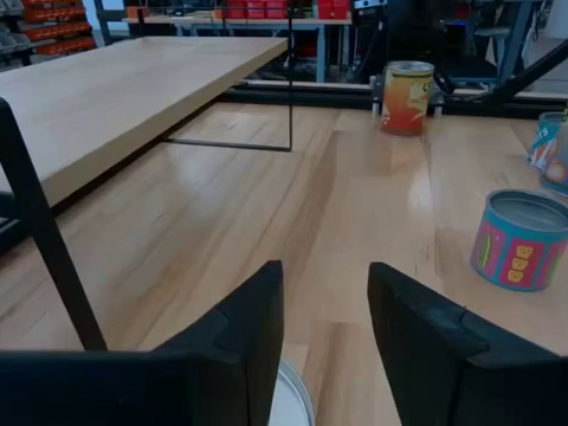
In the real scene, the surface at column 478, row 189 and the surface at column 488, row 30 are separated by 216.6 centimetres, point to point.
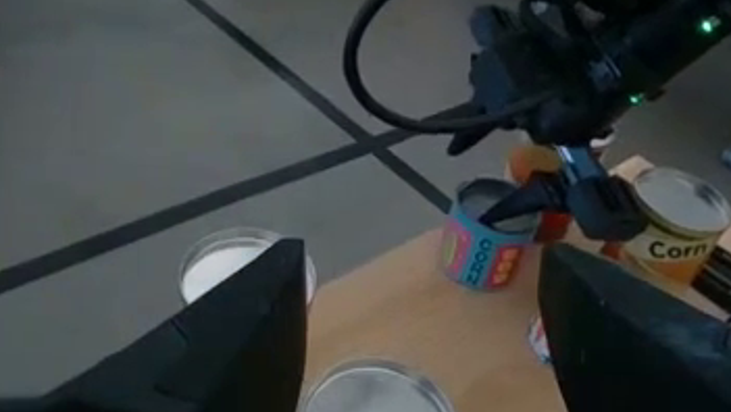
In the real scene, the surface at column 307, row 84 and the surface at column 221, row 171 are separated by 67.3 centimetres, point to point.
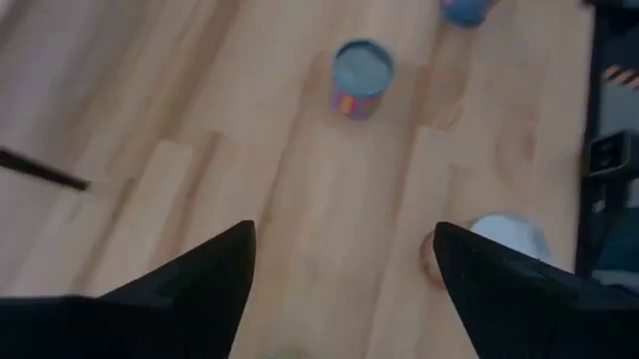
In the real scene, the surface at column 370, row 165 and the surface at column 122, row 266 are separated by 27.8 centimetres, point to point.
